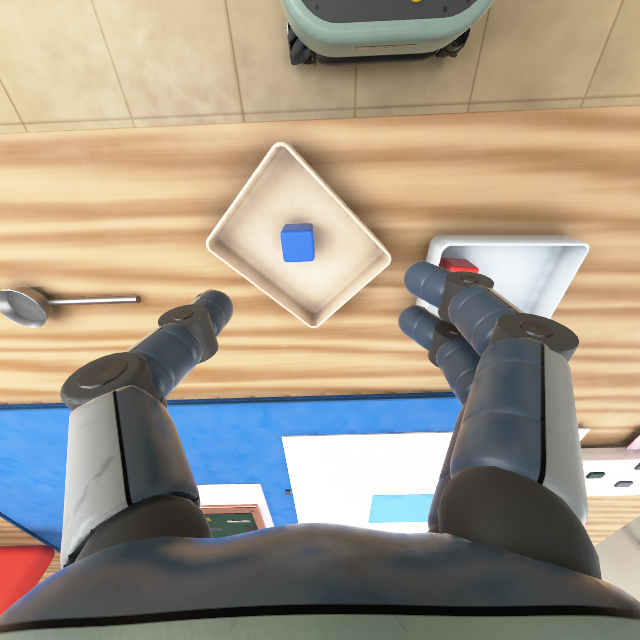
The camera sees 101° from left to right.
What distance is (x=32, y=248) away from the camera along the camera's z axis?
311mm

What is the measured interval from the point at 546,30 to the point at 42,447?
63.83 inches

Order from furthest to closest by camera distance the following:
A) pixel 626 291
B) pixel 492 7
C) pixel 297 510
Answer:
pixel 492 7, pixel 297 510, pixel 626 291

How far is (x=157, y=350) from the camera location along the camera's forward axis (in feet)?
0.282

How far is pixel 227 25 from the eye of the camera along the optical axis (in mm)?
735

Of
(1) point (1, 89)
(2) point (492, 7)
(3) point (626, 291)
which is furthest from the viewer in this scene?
(1) point (1, 89)

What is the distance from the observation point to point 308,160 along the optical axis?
263 mm

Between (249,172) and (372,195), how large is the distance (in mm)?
130

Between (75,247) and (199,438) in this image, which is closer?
(75,247)

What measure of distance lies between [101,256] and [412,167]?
1.214 feet

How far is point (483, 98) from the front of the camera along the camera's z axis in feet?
2.704

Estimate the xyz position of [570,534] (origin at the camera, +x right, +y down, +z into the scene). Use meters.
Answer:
(0.031, 0.027, 0.033)

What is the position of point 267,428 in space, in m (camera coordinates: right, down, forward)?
(-0.098, 0.203, 0.491)

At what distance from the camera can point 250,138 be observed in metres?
0.253

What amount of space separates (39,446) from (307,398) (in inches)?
21.71

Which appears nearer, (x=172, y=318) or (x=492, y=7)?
(x=172, y=318)

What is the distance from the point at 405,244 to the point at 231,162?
208 millimetres

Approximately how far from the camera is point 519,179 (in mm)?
274

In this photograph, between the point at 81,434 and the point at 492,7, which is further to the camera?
the point at 492,7

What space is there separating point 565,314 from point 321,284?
1.127 ft

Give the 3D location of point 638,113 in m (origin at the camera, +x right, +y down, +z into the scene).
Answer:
(0.297, -0.192, 0.244)

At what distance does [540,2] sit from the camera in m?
0.714

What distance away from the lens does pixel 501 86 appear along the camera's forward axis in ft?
2.653
